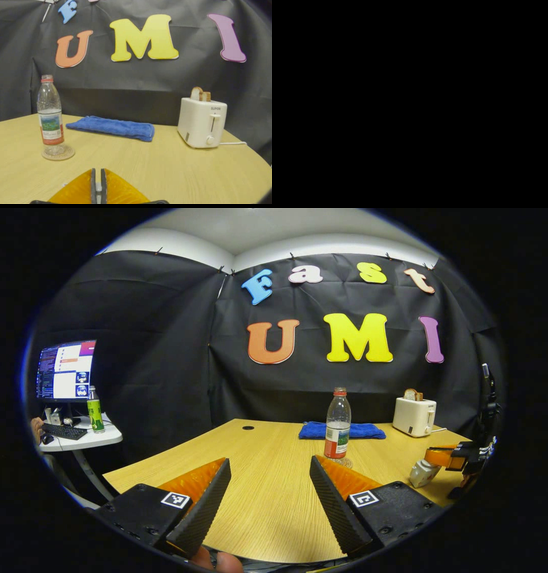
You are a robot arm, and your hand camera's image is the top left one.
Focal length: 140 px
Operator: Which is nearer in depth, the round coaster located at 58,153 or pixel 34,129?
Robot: The round coaster located at 58,153.
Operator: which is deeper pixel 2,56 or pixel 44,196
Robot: Pixel 2,56.
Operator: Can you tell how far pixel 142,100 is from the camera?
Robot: 0.772 m.
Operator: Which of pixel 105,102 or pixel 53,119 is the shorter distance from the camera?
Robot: Pixel 53,119.
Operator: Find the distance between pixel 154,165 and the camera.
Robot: 0.299 m.
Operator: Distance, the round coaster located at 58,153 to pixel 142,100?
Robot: 0.554 m.
